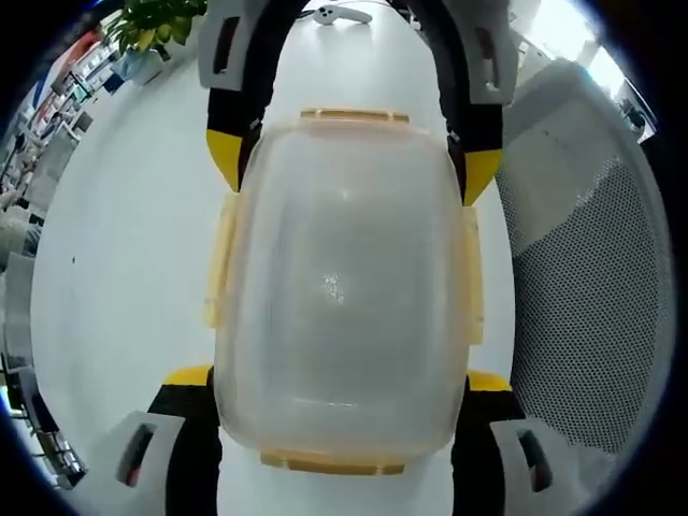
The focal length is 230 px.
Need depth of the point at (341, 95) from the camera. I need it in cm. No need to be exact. 21cm
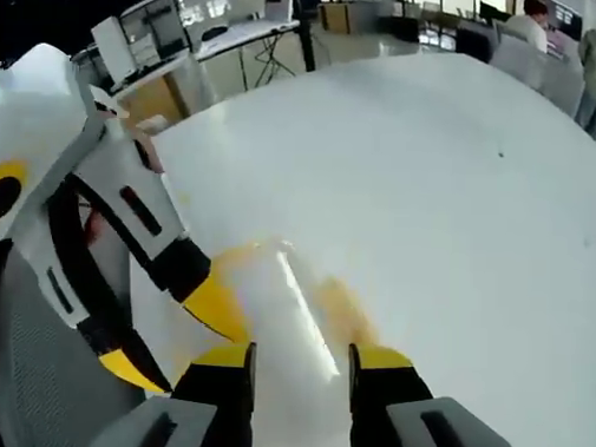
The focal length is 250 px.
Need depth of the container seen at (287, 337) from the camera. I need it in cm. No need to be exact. 21cm
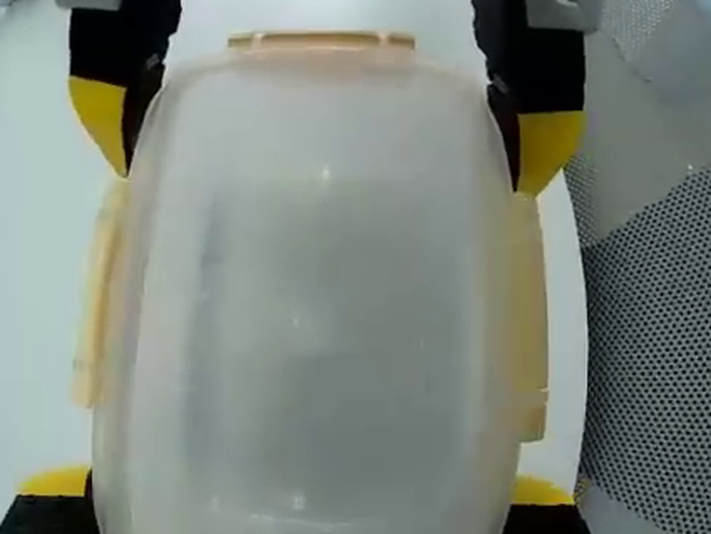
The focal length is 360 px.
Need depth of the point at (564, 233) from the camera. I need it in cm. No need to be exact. 17cm
